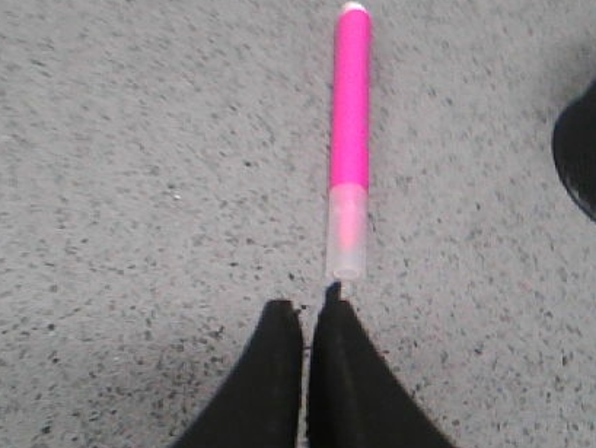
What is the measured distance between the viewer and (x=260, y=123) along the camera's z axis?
30.1 cm

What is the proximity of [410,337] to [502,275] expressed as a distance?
0.047 m

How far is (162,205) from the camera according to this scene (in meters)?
0.280

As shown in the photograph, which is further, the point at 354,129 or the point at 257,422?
the point at 354,129

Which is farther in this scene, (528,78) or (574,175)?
(528,78)

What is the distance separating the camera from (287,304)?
111mm

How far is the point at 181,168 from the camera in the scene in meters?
0.288

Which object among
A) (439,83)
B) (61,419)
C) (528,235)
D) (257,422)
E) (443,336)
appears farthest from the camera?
(439,83)

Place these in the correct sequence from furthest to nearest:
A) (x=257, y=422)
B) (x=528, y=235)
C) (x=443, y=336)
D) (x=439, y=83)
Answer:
1. (x=439, y=83)
2. (x=528, y=235)
3. (x=443, y=336)
4. (x=257, y=422)

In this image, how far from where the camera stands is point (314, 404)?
10.7cm

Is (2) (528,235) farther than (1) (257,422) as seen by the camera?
Yes

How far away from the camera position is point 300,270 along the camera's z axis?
27.6cm

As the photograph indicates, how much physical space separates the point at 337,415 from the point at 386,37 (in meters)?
0.270

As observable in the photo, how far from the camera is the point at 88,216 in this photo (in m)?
0.274

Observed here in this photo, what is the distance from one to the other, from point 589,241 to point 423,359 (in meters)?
0.090

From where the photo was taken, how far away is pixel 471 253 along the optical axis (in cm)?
28.8

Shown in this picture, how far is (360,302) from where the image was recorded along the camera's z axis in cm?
27.4

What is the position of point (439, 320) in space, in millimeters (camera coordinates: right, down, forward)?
(53, 36, 275)

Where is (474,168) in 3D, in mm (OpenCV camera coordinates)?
(75, -24, 305)

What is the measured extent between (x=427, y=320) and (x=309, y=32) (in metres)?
0.140

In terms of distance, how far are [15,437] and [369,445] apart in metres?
0.197

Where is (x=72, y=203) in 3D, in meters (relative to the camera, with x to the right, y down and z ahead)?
(-0.086, -0.008, 0.276)
